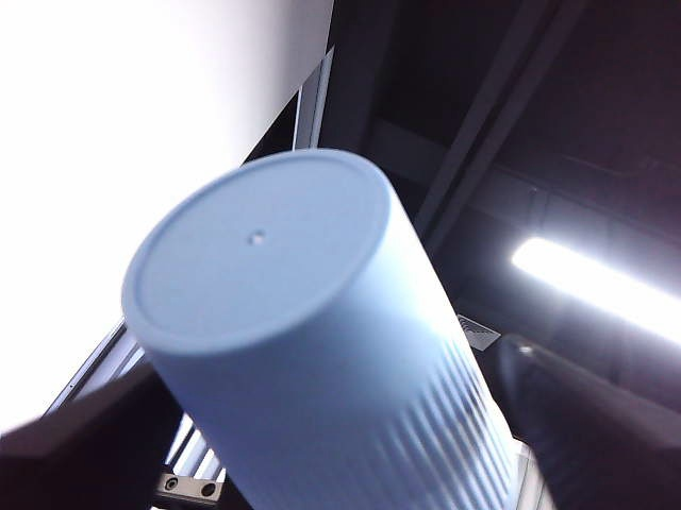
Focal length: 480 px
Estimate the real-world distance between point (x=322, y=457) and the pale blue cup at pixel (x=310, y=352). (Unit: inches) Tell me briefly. The distance of point (x=322, y=457) from the pale blue cup at pixel (x=310, y=352) is about 1.0 inches.
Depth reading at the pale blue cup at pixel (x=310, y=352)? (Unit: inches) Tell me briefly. From the lens, the pale blue cup at pixel (x=310, y=352) is about 3.2 inches away.
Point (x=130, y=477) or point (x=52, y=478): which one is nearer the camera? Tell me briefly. Comparing point (x=130, y=477) and point (x=52, y=478), the smaller distance from the camera belongs to point (x=52, y=478).
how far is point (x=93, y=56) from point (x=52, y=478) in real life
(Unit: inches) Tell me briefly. The direct distance between point (x=52, y=478) and point (x=93, y=56) works out to 29.9 inches.
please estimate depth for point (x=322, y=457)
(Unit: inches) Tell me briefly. The range from the camera to point (x=322, y=457) is 3.6 inches.
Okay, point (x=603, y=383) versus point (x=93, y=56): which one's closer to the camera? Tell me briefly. From the camera's viewpoint, the closer of point (x=603, y=383) and point (x=93, y=56) is point (x=603, y=383).
